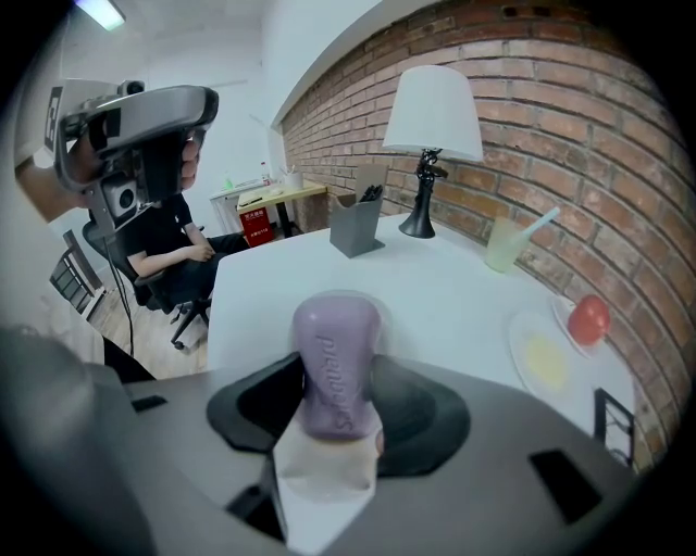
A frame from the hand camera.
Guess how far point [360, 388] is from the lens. 9.6 cm
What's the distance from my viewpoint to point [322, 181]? 110.6 cm
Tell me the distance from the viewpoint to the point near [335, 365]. 9.3 cm
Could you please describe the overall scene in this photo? A gripper holds a purple object with raised lettering above a white table beside a brick wall. On the table are a lamp with a white shade, a grey holder, a pale cup with a light blue stick in it, and a round red item near a plate. To the left, another gripper device is held up by a hand, and a person in dark clothes sits on an office chair.
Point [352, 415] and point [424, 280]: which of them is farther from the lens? point [424, 280]
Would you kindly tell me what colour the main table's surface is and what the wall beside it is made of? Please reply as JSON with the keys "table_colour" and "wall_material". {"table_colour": "white", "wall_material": "brick"}
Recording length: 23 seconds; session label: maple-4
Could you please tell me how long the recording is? The recording is 23 seconds long.
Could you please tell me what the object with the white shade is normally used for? Giving light
